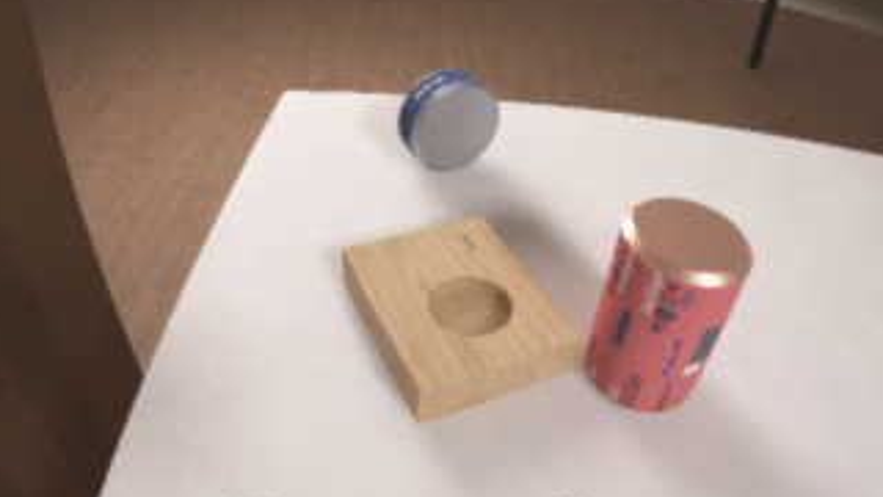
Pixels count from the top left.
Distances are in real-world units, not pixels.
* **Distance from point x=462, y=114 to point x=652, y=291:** 266 millimetres
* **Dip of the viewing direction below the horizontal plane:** 39 deg
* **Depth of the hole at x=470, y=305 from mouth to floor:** 13 millimetres
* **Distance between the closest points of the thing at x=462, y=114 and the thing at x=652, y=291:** 211 millimetres
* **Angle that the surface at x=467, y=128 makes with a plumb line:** 0 deg
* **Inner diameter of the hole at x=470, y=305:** 52 millimetres
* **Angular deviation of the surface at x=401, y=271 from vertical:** 90 deg
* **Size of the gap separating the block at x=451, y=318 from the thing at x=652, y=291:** 7 millimetres
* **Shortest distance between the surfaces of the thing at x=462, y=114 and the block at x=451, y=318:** 99 millimetres
